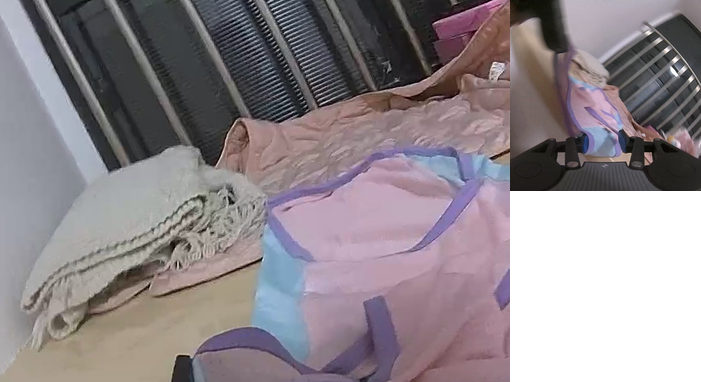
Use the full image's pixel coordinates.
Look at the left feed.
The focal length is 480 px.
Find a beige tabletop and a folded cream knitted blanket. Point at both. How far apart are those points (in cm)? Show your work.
Beige tabletop: at (98, 346), depth ~ 48.7 cm
Folded cream knitted blanket: at (130, 225), depth ~ 58.9 cm
Difference across the image ~ 13.3 cm
Depth difference = 58.9 - 48.7 = 10.2 cm
Straight-line distance = sqrt(difference across the image**2 + depth difference**2) = sqrt(13.3**2 + 10.2**2) = 16.8 cm
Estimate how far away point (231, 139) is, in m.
0.907
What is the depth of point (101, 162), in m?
1.094
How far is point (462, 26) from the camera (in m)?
0.724
